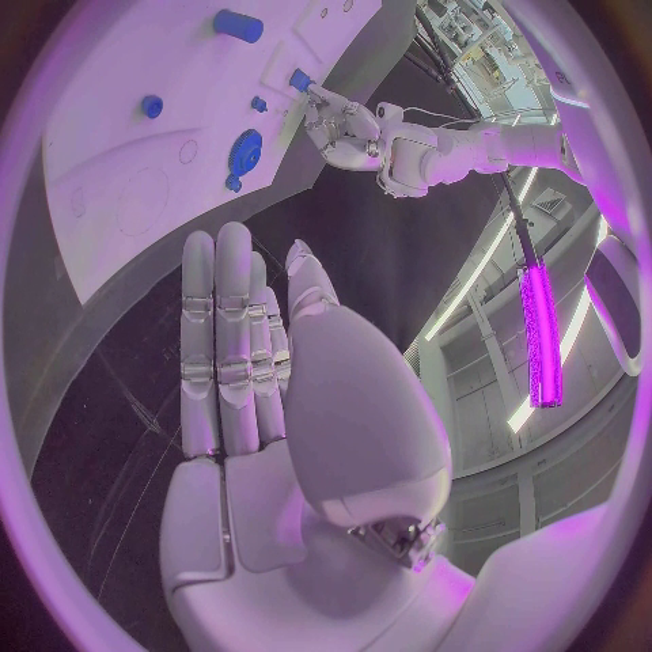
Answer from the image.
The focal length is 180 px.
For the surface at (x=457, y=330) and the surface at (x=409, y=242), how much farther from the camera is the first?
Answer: 49.9 inches.
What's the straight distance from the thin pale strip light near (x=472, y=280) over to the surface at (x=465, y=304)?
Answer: 21.8 inches.
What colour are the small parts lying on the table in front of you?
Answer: The small parts on the table are blue.
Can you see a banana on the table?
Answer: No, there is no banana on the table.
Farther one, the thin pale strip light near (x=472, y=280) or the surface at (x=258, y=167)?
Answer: The thin pale strip light near (x=472, y=280).
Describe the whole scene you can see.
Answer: A large pale robotic hand with its fingers extended fills the foreground, and another robotic hand reaches over a light-coloured table scattered with several blue parts. The floor is dark, and strip lights and a cluttered indoor space are visible to the right. The view is round and distorted, with a purple tint around it.
